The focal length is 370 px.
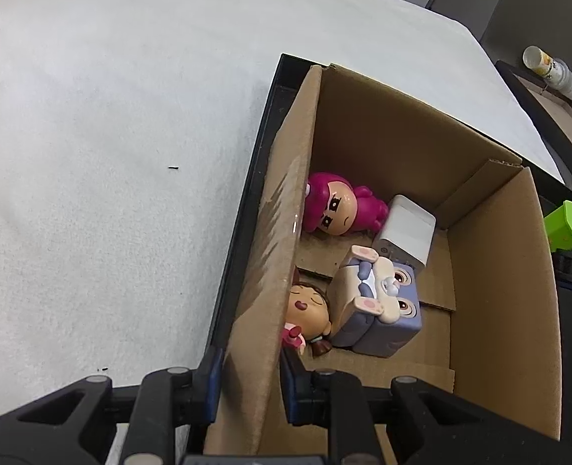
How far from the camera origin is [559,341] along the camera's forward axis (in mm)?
156

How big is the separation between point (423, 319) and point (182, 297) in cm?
16.2

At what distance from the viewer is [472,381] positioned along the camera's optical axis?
20.6 cm

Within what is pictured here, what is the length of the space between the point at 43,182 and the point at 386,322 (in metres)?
0.237

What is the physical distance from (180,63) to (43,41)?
0.164 metres

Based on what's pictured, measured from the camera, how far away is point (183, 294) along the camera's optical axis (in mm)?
209

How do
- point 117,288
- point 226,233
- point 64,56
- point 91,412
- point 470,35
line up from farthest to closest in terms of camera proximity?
point 470,35 > point 64,56 > point 226,233 > point 117,288 > point 91,412

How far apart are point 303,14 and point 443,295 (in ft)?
1.325

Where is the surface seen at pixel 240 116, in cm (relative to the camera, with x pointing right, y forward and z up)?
(-3.6, 29.9, 9.7)

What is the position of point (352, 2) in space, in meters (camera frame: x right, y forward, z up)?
(0.114, 0.517, 0.376)

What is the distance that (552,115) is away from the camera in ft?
2.176

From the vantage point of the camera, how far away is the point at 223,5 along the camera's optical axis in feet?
1.340

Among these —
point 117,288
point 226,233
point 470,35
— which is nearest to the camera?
point 117,288

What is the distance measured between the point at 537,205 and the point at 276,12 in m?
0.394

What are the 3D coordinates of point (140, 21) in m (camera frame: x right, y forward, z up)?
(-0.156, 0.348, 0.243)

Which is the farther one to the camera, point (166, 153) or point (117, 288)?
point (166, 153)

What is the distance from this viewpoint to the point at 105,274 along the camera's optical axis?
20.0cm

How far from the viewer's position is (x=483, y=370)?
0.662ft

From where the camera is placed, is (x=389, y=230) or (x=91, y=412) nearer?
(x=91, y=412)

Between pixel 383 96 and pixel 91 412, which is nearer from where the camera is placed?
pixel 91 412

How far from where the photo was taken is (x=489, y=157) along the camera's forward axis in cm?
22.0

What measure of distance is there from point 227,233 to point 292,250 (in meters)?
0.115

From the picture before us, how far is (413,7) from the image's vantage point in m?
0.592
